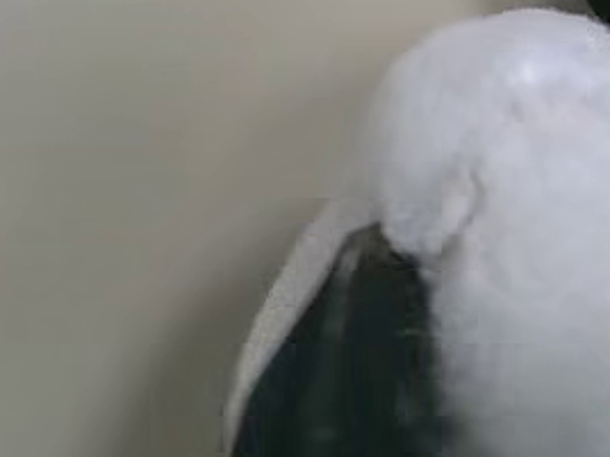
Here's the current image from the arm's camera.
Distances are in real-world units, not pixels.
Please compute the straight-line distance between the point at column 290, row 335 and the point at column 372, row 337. approx 0.8 centimetres
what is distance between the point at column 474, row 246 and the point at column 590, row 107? roughly 1.6 centimetres
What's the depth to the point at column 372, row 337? Somewhere near 6.9 centimetres.
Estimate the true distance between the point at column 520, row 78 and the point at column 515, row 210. Estimated: 1.3 centimetres.
